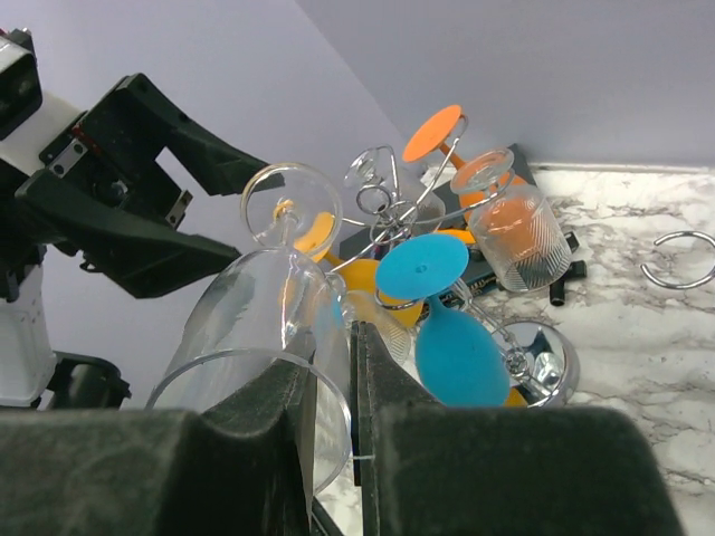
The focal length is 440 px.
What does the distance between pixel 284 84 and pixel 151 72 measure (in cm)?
25.5

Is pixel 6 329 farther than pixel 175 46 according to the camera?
No

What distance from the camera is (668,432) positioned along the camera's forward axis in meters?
0.46

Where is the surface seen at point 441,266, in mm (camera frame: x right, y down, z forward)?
(60, -4, 328)

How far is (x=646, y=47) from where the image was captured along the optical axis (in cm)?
54.4

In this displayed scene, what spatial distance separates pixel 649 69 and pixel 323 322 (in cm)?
63.7

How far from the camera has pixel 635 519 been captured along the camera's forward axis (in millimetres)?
29

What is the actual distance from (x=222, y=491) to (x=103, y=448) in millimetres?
18

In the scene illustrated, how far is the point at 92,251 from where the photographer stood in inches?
10.10

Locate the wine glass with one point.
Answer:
(263, 318)

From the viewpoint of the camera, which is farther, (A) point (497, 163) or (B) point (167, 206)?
(A) point (497, 163)

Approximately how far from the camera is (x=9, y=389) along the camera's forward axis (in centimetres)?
49.3

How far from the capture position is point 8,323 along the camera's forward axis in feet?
1.38

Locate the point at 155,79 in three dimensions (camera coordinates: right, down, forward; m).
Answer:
(-0.370, -0.345, 0.782)

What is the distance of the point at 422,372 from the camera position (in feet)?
1.26

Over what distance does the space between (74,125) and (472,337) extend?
1.069 ft

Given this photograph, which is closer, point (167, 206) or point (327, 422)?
point (327, 422)

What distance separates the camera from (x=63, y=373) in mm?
559
